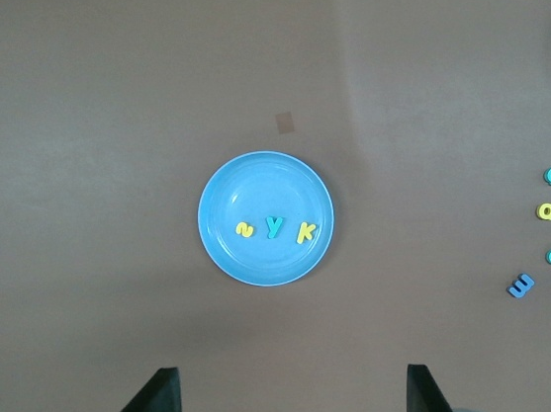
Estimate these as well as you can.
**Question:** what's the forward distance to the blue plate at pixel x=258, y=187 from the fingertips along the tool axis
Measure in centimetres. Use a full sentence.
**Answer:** The approach-axis offset between the TCP and the blue plate at pixel x=258, y=187 is 42.0 centimeters.

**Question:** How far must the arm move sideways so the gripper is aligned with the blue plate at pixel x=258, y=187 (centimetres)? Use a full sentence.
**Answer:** The sideways correction needed to align the end effector with the blue plate at pixel x=258, y=187 is 8.2 centimeters to the left.

